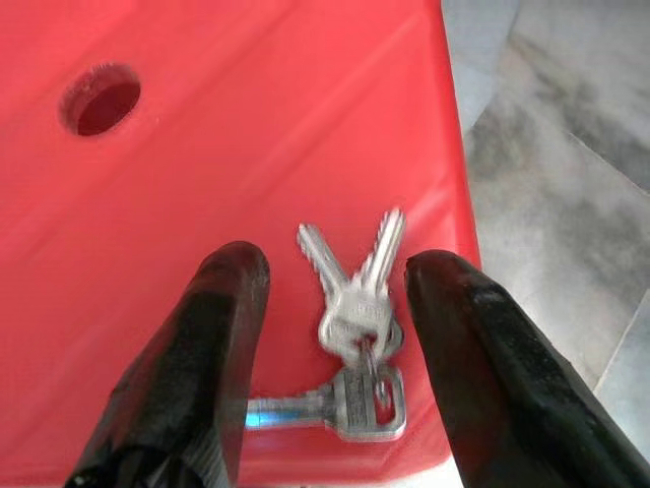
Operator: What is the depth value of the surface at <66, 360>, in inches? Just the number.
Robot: 4.3
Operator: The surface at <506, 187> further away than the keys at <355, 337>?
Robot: Yes.
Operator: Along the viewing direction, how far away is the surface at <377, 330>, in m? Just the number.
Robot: 0.102
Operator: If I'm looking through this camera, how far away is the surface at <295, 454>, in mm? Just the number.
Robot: 105
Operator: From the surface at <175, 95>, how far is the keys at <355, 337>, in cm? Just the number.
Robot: 10.3
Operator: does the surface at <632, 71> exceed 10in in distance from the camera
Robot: Yes.
